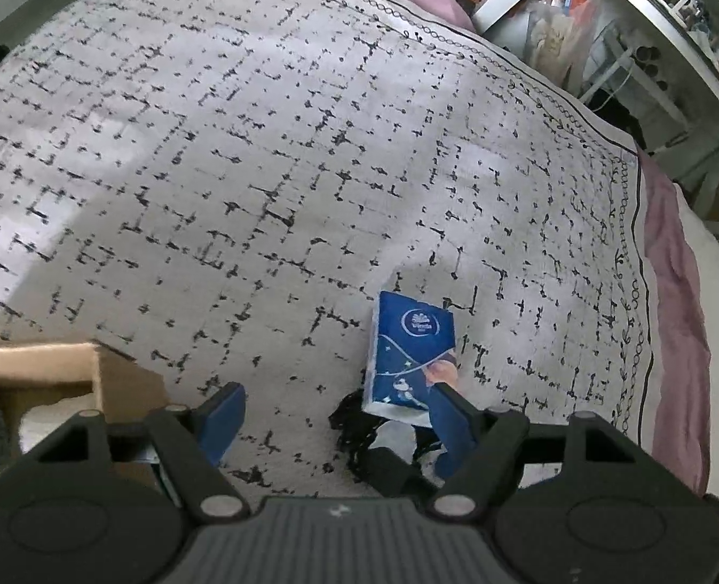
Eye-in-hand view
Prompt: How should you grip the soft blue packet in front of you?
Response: Close your fingers gently around its sides so that you don't crush it.

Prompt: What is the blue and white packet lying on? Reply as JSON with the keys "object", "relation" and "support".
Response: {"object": "blue and white packet", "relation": "on", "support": "white cloth with black dashed pattern"}

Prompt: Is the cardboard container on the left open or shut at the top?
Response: Open

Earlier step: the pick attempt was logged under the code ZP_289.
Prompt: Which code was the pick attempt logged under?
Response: The pick attempt was logged under the code ZP_289.

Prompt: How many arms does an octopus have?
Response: Eight arms

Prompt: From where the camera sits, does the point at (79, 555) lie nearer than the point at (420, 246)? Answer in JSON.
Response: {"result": true}

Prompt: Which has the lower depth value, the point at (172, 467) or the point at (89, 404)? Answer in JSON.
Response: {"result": "point at (172, 467)"}

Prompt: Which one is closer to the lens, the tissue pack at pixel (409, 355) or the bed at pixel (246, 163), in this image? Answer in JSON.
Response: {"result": "tissue pack"}

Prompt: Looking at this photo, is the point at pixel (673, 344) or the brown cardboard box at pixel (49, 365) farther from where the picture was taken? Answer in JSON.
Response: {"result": "point at pixel (673, 344)"}

